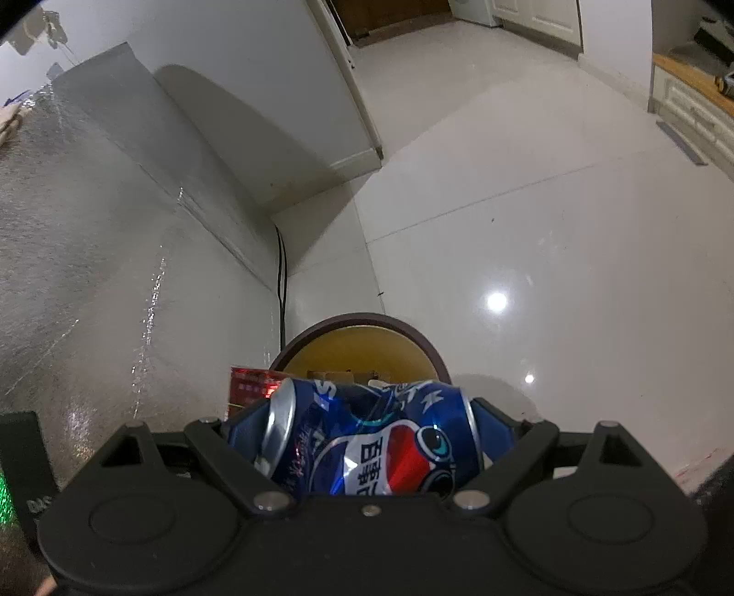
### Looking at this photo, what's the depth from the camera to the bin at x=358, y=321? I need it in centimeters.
42.0

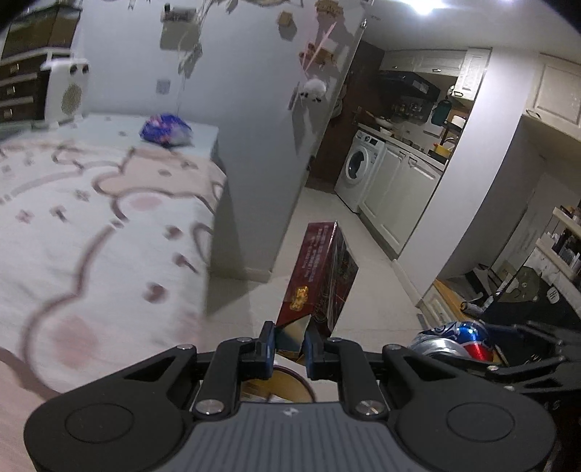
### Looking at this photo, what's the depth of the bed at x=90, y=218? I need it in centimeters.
27.1

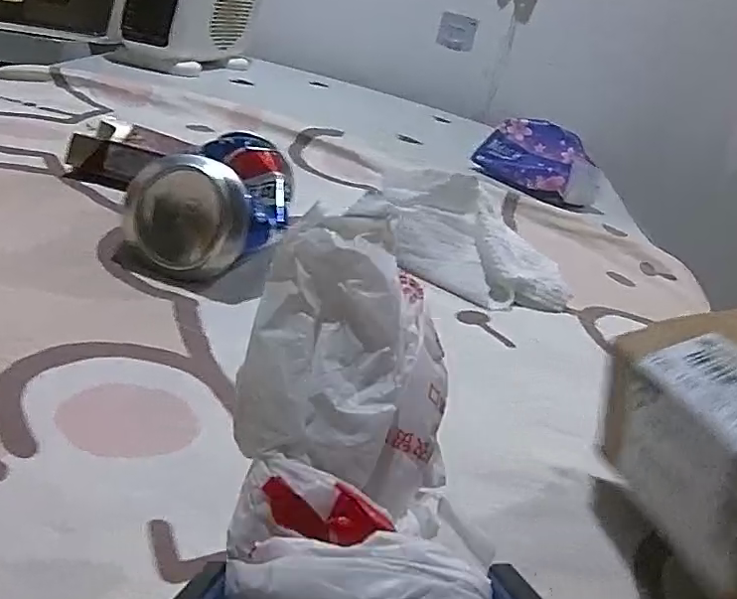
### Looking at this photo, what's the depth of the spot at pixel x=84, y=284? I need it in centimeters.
32.4

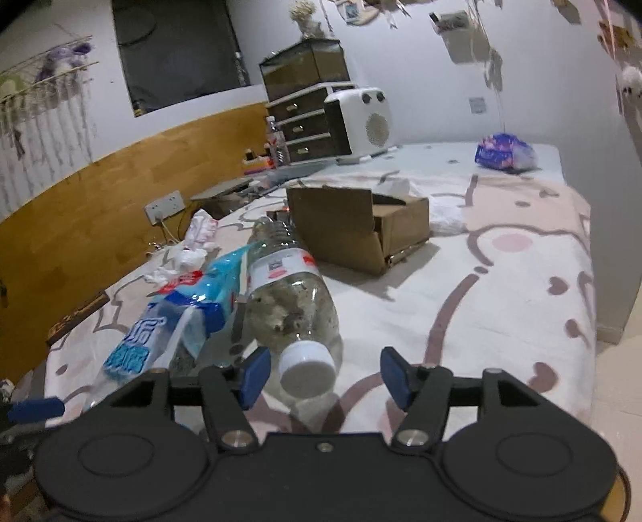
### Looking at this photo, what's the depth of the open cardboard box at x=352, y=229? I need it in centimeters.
29.9

